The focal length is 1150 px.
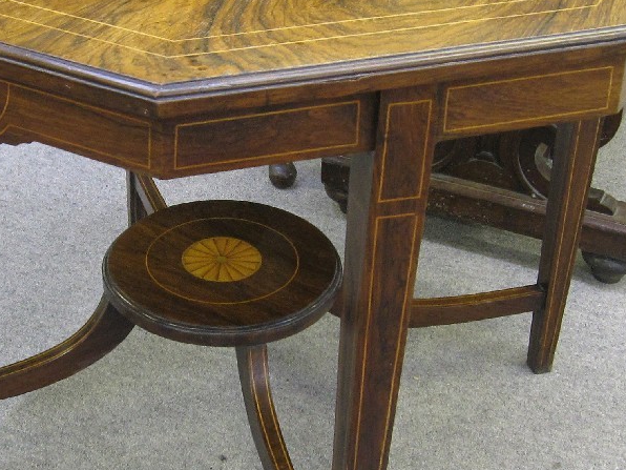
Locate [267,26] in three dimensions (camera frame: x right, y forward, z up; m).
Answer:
(-0.04, 1.04, 0.19)

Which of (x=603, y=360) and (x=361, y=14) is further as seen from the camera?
(x=603, y=360)

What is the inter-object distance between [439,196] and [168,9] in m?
1.19

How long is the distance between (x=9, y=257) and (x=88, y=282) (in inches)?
6.7

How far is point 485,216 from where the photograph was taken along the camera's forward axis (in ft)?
7.14

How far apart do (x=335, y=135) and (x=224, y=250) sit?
59 centimetres

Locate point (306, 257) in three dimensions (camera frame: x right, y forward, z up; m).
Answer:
(-0.01, 1.57, -0.03)

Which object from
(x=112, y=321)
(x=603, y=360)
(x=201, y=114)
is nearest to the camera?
(x=201, y=114)

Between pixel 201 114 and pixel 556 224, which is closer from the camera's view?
pixel 201 114

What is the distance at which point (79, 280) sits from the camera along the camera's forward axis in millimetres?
2066

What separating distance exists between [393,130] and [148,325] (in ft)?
1.73

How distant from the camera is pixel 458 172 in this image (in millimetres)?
2234

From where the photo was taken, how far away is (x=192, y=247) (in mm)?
1596

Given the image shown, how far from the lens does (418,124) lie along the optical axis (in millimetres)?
1044

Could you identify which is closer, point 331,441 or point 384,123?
point 384,123

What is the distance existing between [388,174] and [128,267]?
0.58 metres

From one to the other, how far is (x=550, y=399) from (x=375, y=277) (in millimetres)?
844

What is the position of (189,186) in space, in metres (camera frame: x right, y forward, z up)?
(-0.26, 2.36, 0.10)

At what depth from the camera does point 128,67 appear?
0.97 m

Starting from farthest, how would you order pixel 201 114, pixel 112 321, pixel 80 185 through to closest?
pixel 80 185, pixel 112 321, pixel 201 114

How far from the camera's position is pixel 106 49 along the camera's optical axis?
1.00 meters

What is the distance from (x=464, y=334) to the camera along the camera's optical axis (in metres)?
2.02

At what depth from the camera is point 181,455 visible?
5.67ft
